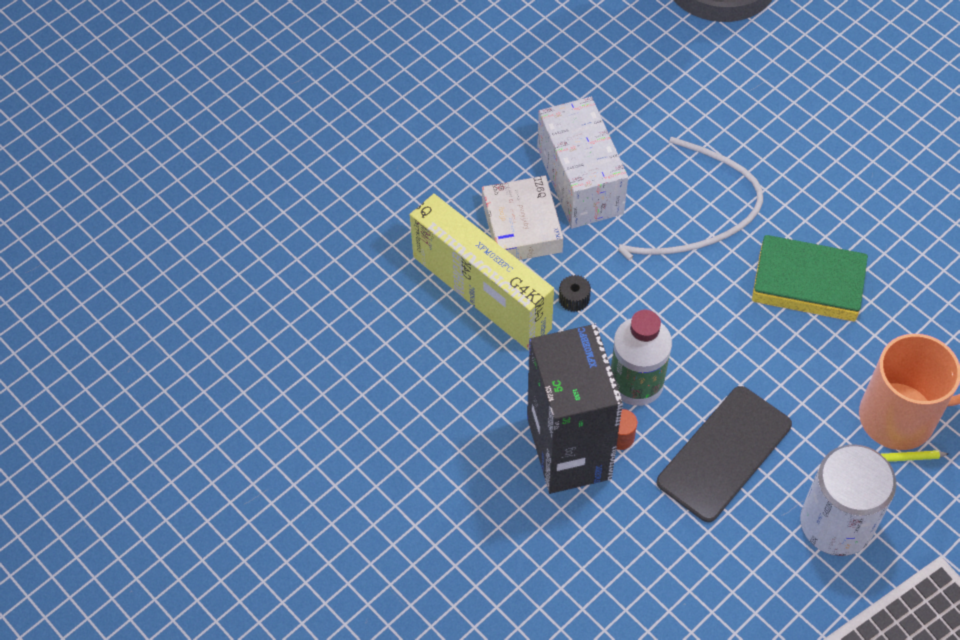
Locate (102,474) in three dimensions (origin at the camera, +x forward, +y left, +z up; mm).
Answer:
(1607, 392, -160)

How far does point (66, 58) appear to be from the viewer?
1.890 m

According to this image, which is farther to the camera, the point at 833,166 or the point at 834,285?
the point at 833,166

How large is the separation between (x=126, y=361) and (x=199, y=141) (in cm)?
30.0

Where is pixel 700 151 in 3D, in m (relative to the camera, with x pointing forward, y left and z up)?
(1.802, -0.257, 0.196)

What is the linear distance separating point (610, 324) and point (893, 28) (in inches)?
21.82

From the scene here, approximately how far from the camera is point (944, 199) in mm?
1768

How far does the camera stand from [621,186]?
5.618ft

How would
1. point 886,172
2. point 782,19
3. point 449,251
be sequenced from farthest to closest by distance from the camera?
point 782,19 > point 886,172 > point 449,251

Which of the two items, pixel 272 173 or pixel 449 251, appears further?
pixel 272 173

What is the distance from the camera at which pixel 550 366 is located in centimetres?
147.0

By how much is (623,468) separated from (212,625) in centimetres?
44.4

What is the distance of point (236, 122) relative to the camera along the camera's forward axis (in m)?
1.837

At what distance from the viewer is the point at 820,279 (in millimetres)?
1684

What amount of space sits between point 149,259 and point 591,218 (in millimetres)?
500

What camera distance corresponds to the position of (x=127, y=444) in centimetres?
162.4

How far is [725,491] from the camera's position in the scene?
157.9 centimetres
